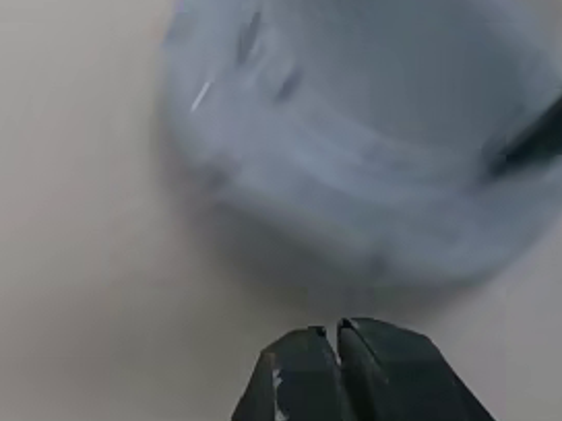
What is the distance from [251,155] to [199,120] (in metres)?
0.01

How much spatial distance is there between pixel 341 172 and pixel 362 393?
8.2 centimetres

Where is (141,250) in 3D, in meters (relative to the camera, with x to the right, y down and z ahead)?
(-0.028, 0.008, 0.164)

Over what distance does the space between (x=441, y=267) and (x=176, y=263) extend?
52 mm

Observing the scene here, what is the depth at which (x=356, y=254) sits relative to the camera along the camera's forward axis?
0.518ft

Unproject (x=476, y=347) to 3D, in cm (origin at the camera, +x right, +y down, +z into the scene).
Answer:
(4.2, 3.0, 17.5)

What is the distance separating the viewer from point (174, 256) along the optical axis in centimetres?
16.4

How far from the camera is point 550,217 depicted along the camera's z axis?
0.580 feet

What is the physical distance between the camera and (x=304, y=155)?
0.16 m

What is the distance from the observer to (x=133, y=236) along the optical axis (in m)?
0.17

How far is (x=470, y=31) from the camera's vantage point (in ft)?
0.59

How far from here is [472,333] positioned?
0.575ft

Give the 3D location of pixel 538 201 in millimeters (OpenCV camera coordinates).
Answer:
(53, -2, 173)

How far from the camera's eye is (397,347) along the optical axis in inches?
3.31

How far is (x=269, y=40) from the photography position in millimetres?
164
